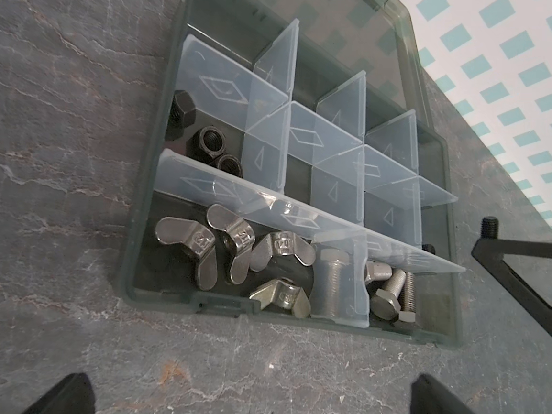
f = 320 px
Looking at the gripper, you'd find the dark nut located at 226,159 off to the left in this shot.
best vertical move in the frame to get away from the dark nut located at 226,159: down
